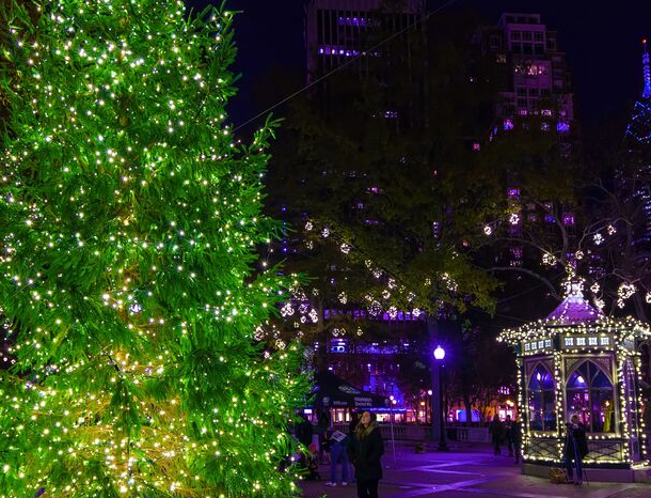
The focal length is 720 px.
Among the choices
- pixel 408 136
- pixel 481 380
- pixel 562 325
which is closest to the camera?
pixel 562 325

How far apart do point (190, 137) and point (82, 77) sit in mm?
1331

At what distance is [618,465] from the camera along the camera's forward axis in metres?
18.0

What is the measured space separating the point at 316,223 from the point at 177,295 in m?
18.0

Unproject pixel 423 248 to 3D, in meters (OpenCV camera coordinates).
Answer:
(3.43, -0.05, 25.16)

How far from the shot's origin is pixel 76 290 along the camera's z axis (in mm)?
7319

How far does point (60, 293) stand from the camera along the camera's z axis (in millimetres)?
7218

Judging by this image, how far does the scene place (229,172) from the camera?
8669mm

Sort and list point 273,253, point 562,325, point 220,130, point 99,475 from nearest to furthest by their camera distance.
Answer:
1. point 99,475
2. point 220,130
3. point 562,325
4. point 273,253

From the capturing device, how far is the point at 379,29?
25930mm

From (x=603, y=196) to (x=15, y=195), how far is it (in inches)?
931

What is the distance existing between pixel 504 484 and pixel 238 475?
10537mm

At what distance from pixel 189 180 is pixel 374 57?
20214 millimetres

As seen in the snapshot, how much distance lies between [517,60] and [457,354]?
680 inches

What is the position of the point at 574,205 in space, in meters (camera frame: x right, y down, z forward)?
(8.85, -1.55, 25.21)

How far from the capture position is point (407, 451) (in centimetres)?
2967

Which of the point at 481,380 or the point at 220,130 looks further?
the point at 481,380

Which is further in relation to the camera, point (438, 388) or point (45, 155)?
point (438, 388)

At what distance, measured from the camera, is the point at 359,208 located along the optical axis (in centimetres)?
2697

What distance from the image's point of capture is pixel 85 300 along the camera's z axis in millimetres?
7296

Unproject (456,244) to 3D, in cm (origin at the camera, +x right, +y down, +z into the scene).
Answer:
(458, -20, 2505)

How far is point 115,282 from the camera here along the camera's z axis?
310 inches
